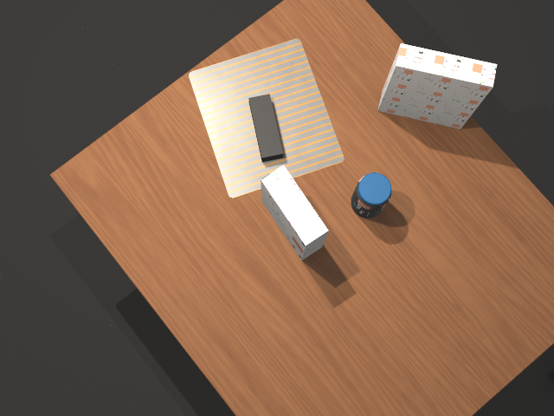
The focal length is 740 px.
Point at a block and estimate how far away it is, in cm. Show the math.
Location: (266, 127)
Endpoints: (259, 96), (273, 160)
Size in the image = √((273 - 259)² + (160 - 96)²) = 66 px
Physical size ≈ 16.3 cm
Depth = focal length · physical size / size in the image = 740 · 16.3 / 66 = 182.8 cm
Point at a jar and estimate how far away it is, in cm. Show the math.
Location: (370, 195)
Endpoints: (355, 187), (386, 203)
Size in the image = √((386 - 355)² + (203 - 187)²) = 35 px
Physical size ≈ 7.7 cm
Depth = focal length · physical size / size in the image = 740 · 7.7 / 35 = 162.8 cm
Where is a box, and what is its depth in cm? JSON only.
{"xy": [293, 212], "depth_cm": 156.2}
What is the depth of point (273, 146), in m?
1.780
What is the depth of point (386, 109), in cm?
181.9
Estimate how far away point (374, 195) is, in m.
1.644
